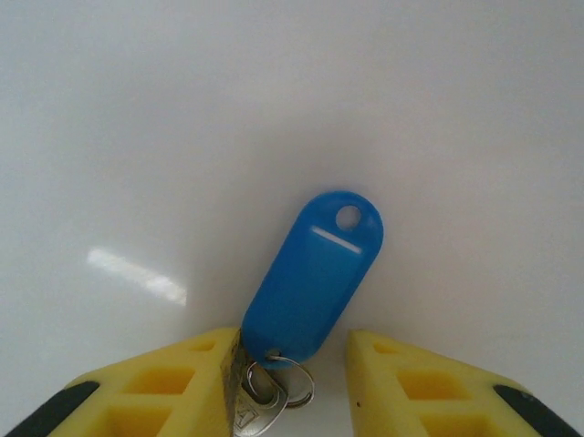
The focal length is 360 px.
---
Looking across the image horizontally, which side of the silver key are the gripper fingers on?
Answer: right
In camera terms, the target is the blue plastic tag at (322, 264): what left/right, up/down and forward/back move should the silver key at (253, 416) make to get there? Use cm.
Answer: 1.7 centimetres right; 4.1 centimetres up; 1.0 centimetres back
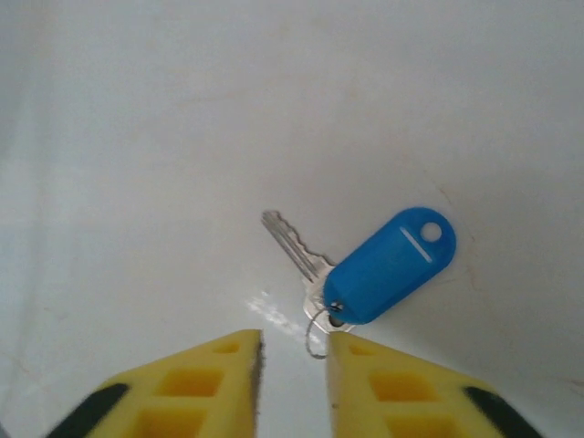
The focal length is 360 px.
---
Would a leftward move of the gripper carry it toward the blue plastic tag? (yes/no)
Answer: no
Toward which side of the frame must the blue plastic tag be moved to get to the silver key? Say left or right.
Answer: left
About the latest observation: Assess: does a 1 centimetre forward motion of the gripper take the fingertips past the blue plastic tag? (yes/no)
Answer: no
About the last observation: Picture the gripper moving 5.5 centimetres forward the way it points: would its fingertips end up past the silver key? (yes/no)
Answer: yes
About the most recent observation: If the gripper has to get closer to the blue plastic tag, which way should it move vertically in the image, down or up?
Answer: up
